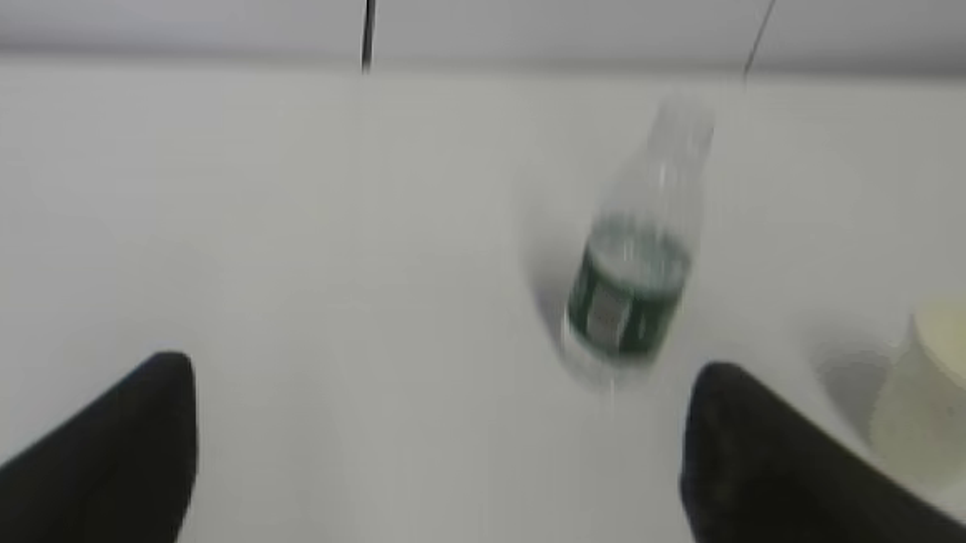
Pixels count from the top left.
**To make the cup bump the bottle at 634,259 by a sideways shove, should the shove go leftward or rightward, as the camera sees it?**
Leftward

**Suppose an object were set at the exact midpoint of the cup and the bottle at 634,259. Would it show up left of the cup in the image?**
Yes

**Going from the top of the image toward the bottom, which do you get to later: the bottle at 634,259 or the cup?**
The cup

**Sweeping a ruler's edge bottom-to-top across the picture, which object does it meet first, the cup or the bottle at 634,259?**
The cup

